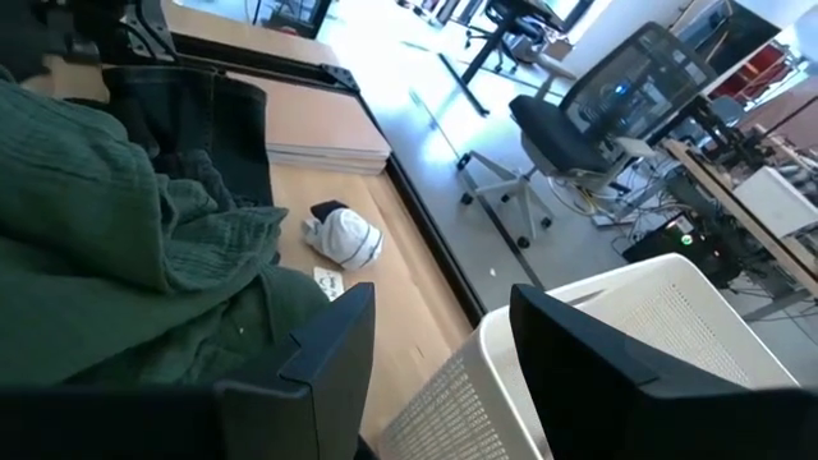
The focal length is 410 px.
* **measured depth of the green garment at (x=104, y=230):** 18.1 cm.
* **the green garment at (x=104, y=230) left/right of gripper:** Left.
